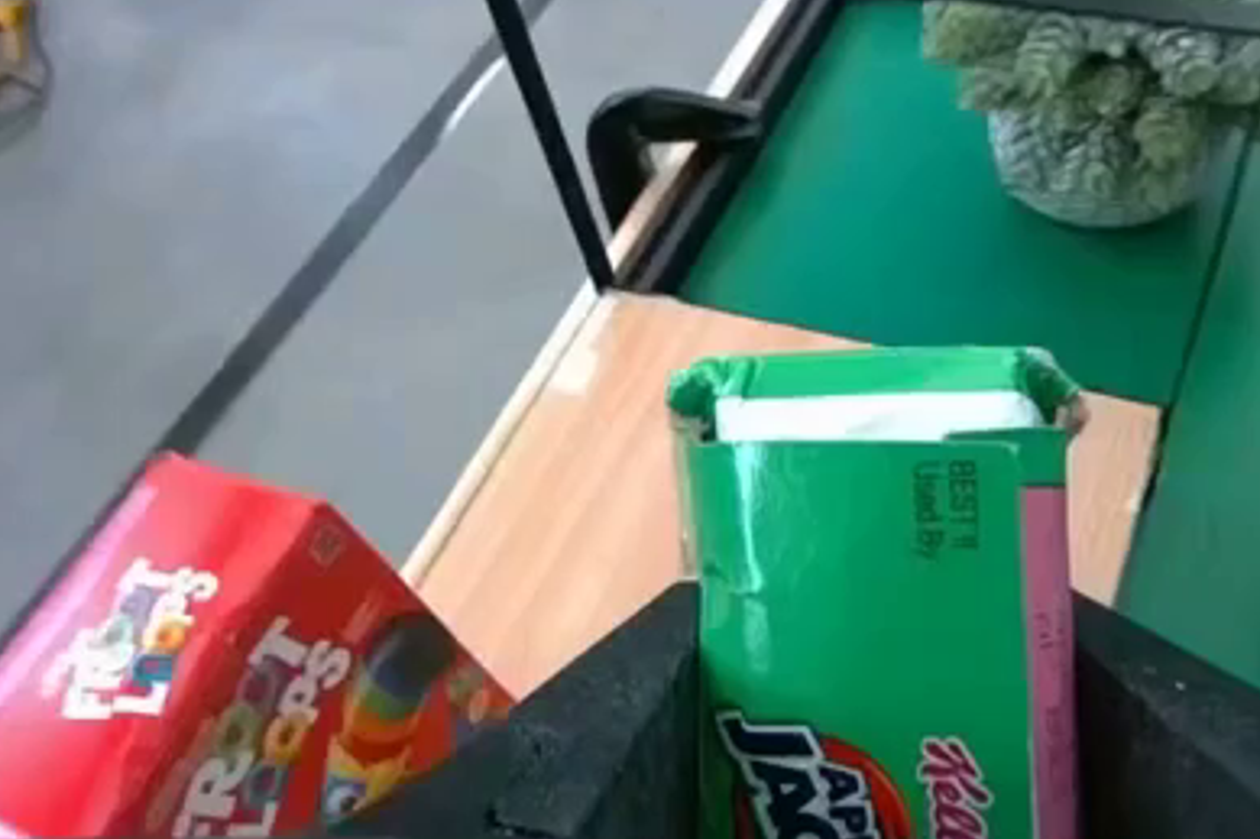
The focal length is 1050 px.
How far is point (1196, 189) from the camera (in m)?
0.402
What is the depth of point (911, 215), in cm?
44.1
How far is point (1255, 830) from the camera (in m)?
0.063
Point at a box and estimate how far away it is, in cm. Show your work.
Position in the image: (872, 461)
Edges: (704, 688), (1070, 680)
Size in pixels = sqrt((1070 - 704)**2 + (688 - 680)**2) = 366 px
Real size ~ 2.9 cm
Distance from the camera = focal length * real size / size in pixels = 1050 * 2.9 / 366 = 8.3 cm
